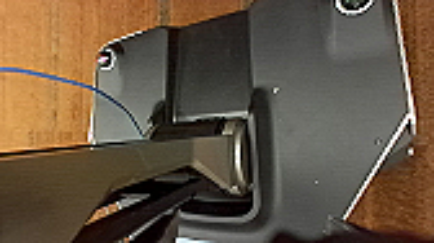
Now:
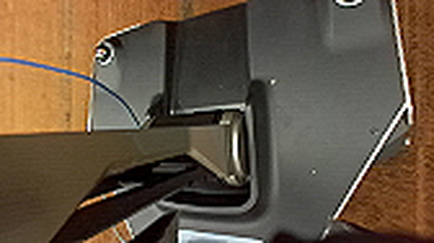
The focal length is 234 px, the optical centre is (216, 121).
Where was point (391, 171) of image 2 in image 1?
hidden
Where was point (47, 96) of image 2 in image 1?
[35, 96]
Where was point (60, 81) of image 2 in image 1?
[48, 81]
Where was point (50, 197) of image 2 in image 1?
on the gripper
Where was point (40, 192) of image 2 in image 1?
on the gripper
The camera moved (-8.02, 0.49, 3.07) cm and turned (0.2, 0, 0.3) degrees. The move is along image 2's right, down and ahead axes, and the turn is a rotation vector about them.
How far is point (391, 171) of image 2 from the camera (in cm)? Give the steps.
In image 1: hidden, so can't triangulate
Depth by eye ~ 58.7 cm
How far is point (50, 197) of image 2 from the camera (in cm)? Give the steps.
In image 1: it moves with the camera, so can't triangulate
Depth by eye ~ 11.9 cm
